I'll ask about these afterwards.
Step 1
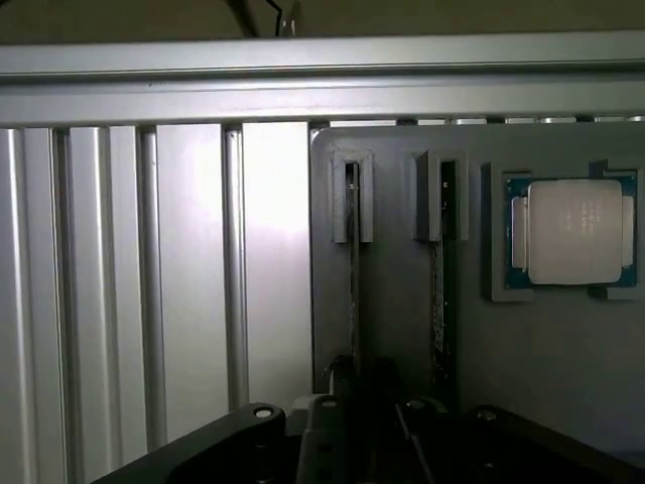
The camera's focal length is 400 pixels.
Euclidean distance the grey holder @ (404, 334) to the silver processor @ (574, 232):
8 cm
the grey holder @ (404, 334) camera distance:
17 cm
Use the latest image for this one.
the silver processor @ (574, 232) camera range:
16 cm
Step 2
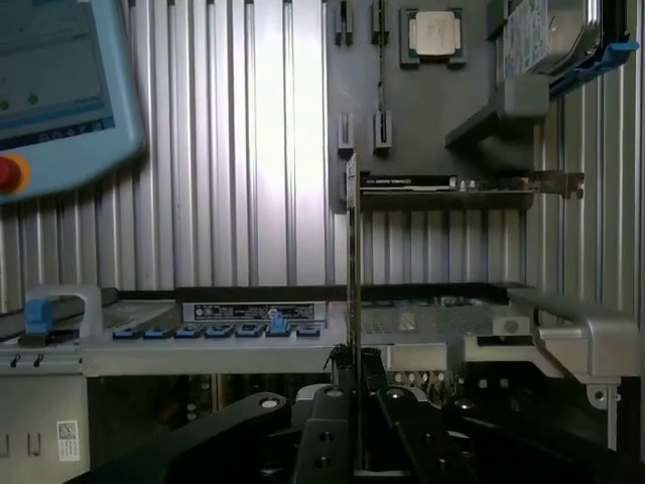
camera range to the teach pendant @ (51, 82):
37 cm
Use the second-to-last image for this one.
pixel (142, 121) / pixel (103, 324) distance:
10 cm
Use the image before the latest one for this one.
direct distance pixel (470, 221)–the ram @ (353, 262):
5 cm
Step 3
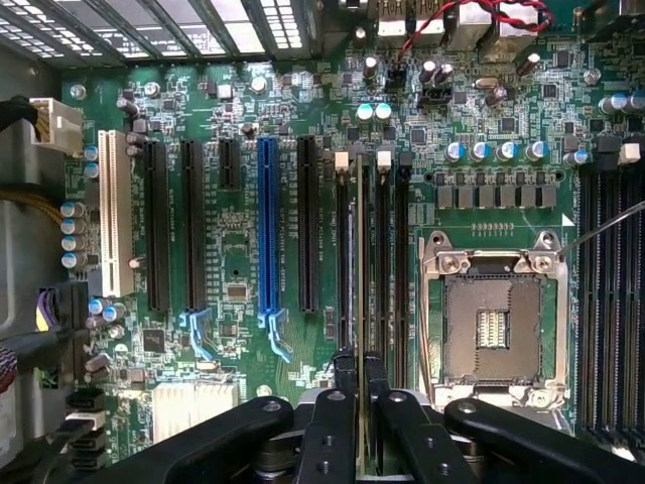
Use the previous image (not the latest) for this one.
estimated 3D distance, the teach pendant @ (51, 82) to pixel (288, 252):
28 cm
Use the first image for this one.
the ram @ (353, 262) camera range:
16 cm
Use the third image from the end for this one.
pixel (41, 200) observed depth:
18 cm
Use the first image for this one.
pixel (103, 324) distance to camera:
19 cm
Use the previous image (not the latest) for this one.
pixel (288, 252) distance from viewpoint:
41 cm
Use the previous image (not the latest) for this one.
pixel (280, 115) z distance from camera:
40 cm
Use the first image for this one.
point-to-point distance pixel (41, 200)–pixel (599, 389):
27 cm
